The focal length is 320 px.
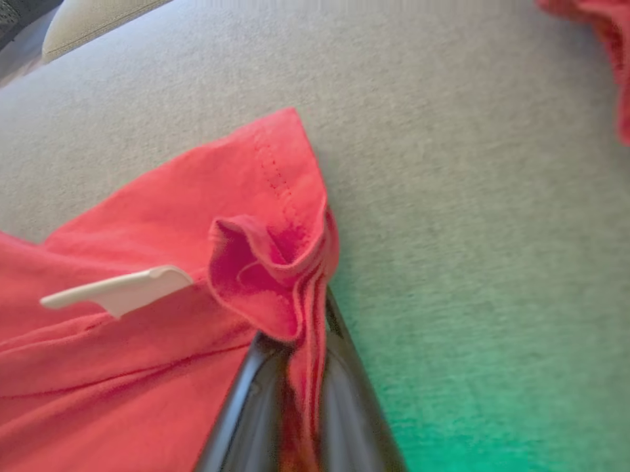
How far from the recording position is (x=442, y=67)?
0.141 meters

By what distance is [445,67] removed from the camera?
0.140m

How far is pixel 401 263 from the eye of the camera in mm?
109

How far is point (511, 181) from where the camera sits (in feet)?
0.360

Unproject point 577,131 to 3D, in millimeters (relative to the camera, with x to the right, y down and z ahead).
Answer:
(88, -35, 111)

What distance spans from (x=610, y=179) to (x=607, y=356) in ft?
0.175

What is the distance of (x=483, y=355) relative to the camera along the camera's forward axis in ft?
0.298

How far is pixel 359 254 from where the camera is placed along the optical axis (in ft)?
0.375

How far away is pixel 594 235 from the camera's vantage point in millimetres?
96

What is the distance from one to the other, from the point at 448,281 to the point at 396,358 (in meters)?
0.028

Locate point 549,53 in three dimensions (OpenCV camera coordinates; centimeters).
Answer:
(9.1, -7.1, 12.7)

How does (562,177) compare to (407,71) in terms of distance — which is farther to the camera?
(407,71)

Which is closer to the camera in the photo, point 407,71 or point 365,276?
point 365,276

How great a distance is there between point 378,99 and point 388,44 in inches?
1.45

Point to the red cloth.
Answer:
(139,328)

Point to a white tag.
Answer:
[119,291]

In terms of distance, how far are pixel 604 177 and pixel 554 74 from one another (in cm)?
4.8

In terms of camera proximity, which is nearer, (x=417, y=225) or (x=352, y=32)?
(x=417, y=225)

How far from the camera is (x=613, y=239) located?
9.4 centimetres
